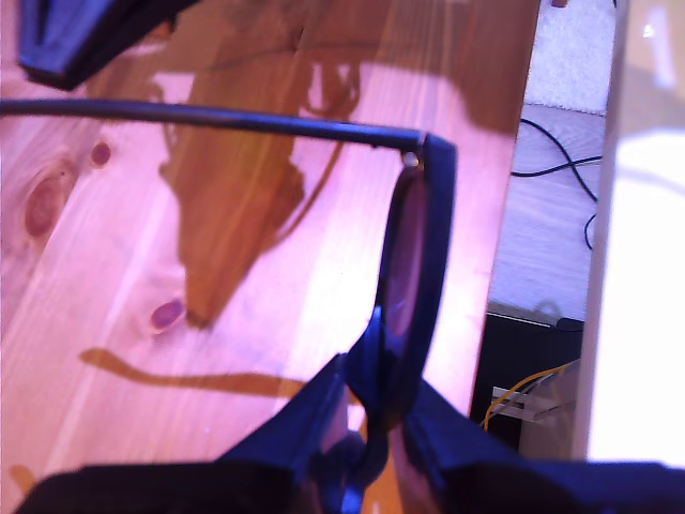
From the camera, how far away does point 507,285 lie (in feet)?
3.422

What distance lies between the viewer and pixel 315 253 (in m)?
0.247

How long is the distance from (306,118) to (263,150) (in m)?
0.030

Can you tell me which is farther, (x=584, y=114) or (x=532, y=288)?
(x=584, y=114)

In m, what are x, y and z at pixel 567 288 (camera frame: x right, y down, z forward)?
(0.464, 0.055, 1.036)

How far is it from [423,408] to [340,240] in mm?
157

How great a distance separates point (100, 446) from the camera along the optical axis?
8.75 inches

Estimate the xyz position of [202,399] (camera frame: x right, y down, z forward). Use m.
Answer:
(-0.069, 0.064, 0.227)

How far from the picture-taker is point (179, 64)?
0.287 m

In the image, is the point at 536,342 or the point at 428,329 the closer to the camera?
the point at 428,329

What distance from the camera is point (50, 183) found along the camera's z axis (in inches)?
10.47

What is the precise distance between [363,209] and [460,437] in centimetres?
17.7

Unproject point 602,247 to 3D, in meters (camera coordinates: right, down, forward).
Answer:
(0.124, -0.007, 0.239)

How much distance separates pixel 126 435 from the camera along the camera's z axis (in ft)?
0.733

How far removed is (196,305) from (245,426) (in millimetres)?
64

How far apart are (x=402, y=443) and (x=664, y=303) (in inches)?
7.14

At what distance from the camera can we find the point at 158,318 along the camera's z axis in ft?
0.787

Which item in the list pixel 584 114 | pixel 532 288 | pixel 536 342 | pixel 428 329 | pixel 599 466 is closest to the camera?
pixel 599 466

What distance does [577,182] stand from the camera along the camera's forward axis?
3.645 feet

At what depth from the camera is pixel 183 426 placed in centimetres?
22.3

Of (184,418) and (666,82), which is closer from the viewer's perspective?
(184,418)

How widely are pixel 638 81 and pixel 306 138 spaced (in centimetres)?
18.2

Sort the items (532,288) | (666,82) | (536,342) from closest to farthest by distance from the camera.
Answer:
(666,82), (536,342), (532,288)
